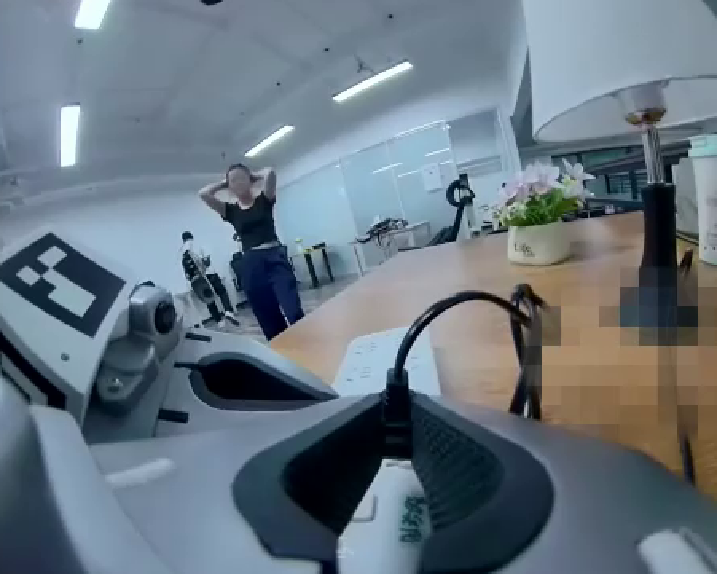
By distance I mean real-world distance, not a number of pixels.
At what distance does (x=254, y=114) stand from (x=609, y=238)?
210.26 inches

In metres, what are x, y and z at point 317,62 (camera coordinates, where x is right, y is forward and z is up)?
(-0.742, 2.866, 3.358)

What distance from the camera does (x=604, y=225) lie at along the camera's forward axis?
47.3 centimetres

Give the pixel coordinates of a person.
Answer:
(262, 268)

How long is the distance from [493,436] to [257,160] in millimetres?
6146

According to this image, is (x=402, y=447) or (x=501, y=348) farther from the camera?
(x=501, y=348)

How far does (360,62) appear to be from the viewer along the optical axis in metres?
2.946

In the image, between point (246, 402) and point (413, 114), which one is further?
point (413, 114)

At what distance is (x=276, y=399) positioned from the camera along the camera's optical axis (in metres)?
0.145

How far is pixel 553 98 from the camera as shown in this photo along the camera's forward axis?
0.364 feet

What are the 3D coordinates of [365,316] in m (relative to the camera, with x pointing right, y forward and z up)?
(0.012, 0.419, -0.051)

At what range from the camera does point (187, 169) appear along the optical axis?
3.947 m

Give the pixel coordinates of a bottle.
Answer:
(711, 198)

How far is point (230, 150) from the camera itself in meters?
4.522

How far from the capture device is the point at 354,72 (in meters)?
3.182

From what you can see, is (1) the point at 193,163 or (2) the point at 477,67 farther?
(1) the point at 193,163

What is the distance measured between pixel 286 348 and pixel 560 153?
644.5cm

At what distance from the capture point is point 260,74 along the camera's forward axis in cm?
284.0

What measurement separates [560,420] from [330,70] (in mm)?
4656
